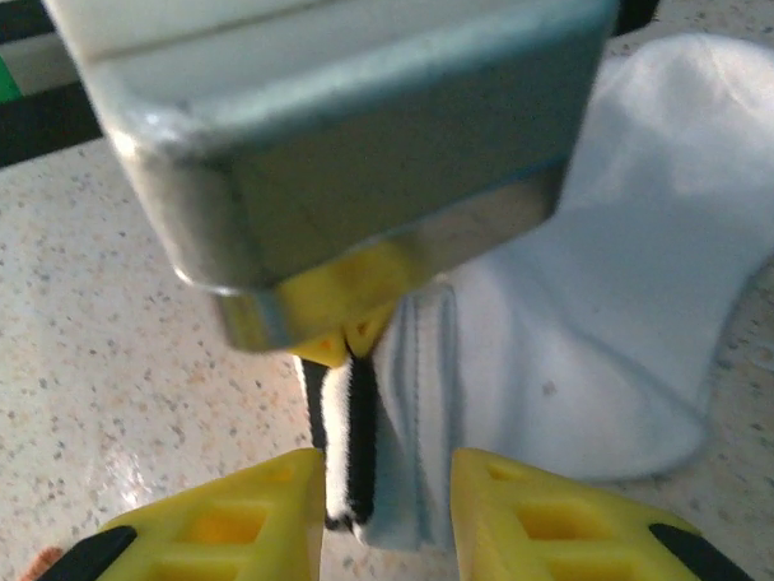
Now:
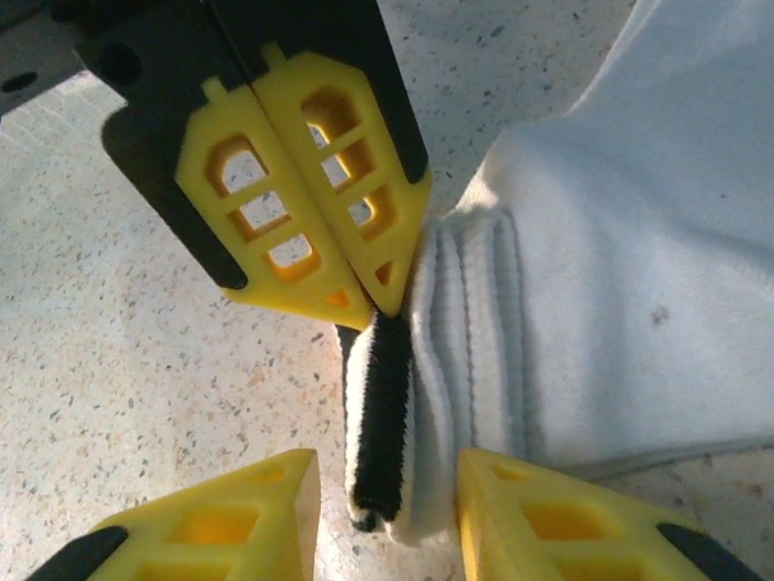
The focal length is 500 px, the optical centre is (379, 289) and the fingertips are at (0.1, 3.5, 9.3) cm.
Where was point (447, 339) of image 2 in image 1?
[402, 385]
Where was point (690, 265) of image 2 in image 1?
[573, 356]
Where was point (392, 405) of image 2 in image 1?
[368, 431]
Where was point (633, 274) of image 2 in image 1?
[535, 357]
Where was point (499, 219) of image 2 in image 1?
[447, 297]
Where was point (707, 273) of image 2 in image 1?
[583, 364]
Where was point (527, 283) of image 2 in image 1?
[461, 350]
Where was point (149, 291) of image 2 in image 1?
[69, 268]
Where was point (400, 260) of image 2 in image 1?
[378, 318]
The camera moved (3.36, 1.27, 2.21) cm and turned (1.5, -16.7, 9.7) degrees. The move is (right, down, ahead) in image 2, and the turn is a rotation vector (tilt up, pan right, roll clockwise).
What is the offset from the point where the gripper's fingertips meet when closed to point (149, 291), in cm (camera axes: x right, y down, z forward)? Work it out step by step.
Match in image 1: (69, 268)
Lens distortion: small
Corrected for the turn = (69, 268) rotated by (-1.5, 16.7, -9.7) degrees = (245, 318)
Parallax in x = 245 - 149 = 96 px
Pixels from centre = 245 - 379 = -134 px
Depth = (focal length × move right - pixels from centre × move ahead) / parallax = (500 × 3.36 - (-134) × 2.21) / 96 = (1680 - (-296.14)) / 96 = 1976.14 / 96 = 20.6 cm
Right of the camera = (x - centre x) × depth / focal length = (149 - 379) × 20.6 / 500 = -9.5 cm
Down from the camera = (y - centre y) × depth / focal length = (291 - 289) × 20.6 / 500 = 0.1 cm
Offset = (right, down, depth) - fingertips = (-9.5, 0.1, 20.6) - (0.1, 3.5, 9.3) = (-9.6, -3.4, 11.3) cm
Between the fingers? no
